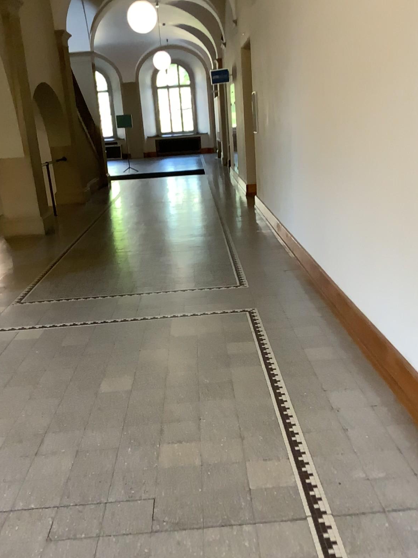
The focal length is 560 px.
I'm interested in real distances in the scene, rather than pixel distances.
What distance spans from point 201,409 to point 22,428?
950mm

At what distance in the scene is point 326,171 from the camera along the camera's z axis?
419 centimetres

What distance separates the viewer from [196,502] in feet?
7.53

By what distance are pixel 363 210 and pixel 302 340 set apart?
0.99 meters

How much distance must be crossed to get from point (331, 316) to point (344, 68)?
1.78 metres

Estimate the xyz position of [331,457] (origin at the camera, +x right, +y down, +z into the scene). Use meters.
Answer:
(0.55, 0.80, 2.52)

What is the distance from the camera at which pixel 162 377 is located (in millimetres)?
3424

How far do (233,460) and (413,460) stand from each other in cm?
79

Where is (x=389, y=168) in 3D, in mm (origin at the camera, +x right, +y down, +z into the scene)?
(934, -569, 2905)

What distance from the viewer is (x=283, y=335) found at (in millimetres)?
3958

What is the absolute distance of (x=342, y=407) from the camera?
9.64ft

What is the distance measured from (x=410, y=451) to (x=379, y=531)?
56 centimetres

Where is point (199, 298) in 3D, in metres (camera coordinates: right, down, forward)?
(-0.08, 0.17, 4.83)

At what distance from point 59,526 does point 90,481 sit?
291mm

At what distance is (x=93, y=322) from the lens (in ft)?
14.6

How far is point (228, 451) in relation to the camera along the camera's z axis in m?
2.62

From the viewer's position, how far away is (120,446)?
2.73m

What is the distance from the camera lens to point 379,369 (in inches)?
127
